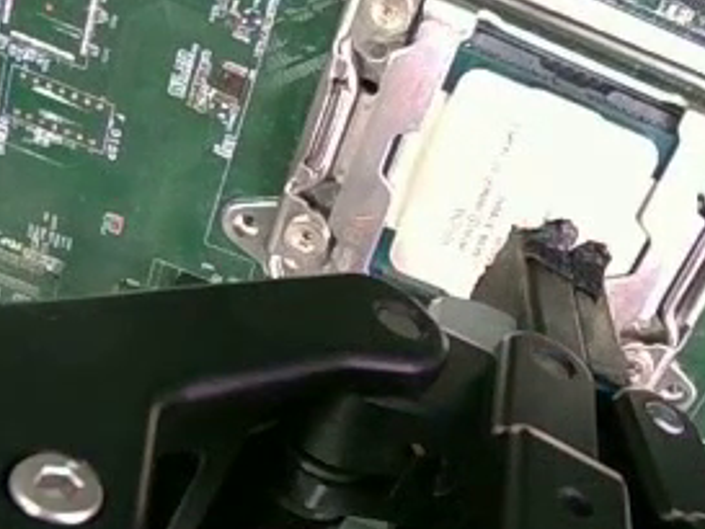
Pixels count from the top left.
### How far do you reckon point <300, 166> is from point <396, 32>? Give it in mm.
They're about 31 mm apart.

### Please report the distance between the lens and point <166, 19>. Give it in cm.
The depth is 19.4 cm.

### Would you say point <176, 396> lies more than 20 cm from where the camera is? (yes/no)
no

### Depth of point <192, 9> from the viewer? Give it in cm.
Its depth is about 19.2 cm.

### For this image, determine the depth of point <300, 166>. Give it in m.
It's roughly 0.195 m from the lens.

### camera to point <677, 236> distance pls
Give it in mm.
About 187 mm from the camera.

